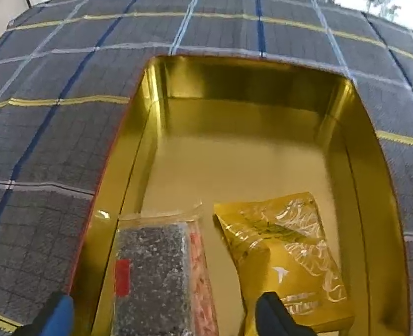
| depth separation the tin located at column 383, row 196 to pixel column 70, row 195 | 1.6 in |
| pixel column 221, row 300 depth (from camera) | 6.8 in |
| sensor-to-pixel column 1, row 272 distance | 6.8 in |
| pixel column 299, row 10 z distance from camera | 17.7 in |
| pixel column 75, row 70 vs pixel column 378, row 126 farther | pixel column 75, row 70 |
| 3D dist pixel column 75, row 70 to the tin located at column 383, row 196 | 13.2 in |
